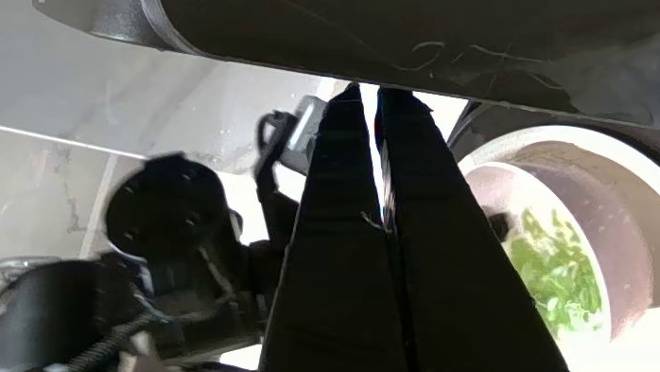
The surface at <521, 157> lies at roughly 38 cm from the camera.
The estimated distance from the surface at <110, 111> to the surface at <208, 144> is 13 cm.
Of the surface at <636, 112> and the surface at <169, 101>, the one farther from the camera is the surface at <169, 101>.
